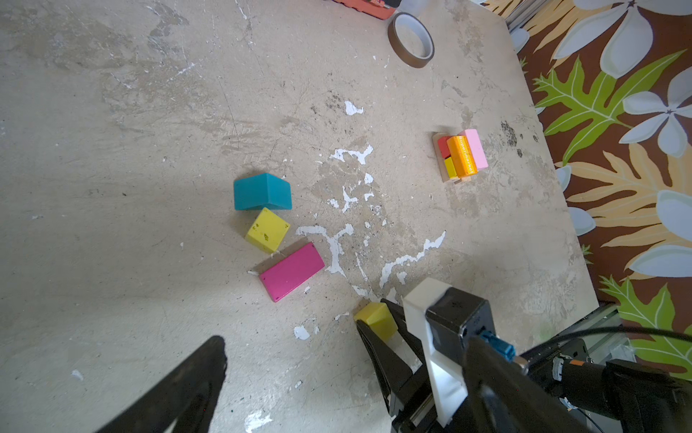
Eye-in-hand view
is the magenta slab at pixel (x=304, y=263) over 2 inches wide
No.
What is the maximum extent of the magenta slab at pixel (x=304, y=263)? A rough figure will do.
2 inches.
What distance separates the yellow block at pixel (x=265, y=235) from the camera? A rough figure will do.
9 inches.
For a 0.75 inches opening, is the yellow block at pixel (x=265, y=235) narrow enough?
No.
